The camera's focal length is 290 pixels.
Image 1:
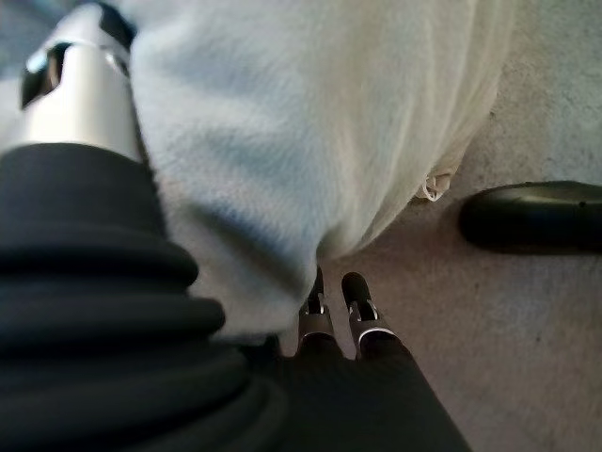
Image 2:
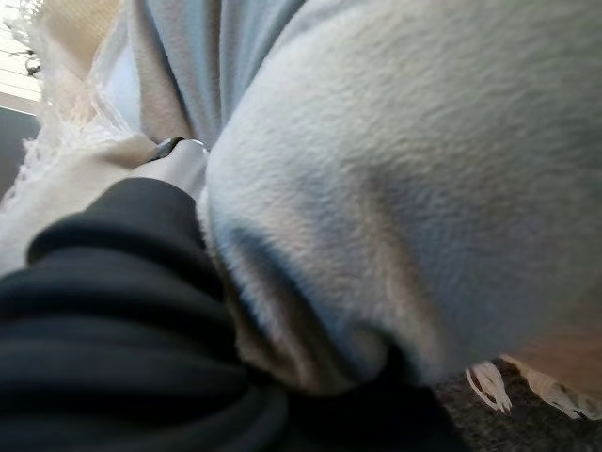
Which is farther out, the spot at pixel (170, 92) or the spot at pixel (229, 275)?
The spot at pixel (170, 92), it's more distant.

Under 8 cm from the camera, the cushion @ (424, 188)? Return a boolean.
true

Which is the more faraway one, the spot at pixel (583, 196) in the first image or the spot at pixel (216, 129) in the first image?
The spot at pixel (583, 196) in the first image is further.

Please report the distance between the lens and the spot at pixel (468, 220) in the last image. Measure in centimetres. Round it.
Roughly 6 cm.

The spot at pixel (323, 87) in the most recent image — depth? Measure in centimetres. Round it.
The depth is 6 cm.

